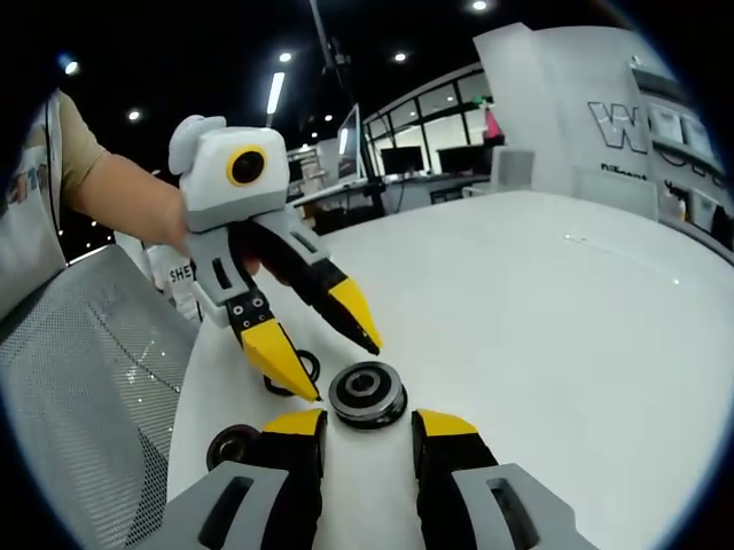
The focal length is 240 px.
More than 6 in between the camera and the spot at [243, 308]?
No
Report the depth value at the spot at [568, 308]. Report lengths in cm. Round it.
17 cm
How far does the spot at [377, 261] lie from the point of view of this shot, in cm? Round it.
35 cm
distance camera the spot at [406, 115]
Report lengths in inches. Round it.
133 in
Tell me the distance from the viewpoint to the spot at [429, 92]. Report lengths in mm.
2705 mm
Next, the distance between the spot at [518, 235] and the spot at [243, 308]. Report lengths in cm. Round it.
42 cm
